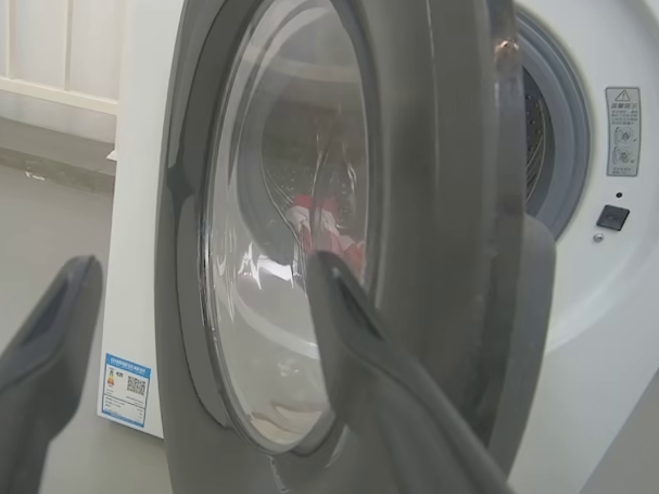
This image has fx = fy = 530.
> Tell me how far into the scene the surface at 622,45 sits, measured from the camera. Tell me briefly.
I'd estimate 0.49 m.
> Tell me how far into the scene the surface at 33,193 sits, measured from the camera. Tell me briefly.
I'd estimate 1.30 m.
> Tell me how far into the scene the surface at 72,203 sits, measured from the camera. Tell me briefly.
I'd estimate 1.30 m.
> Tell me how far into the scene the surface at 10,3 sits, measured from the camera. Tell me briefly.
I'd estimate 1.21 m.
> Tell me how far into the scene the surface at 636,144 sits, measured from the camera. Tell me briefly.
I'd estimate 0.53 m.
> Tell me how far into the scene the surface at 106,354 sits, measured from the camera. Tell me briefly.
I'd estimate 0.68 m.
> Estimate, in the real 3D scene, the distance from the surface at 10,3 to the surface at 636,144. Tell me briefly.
~1.41 m
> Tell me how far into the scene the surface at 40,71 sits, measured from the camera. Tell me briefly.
It's roughly 1.34 m from the lens.
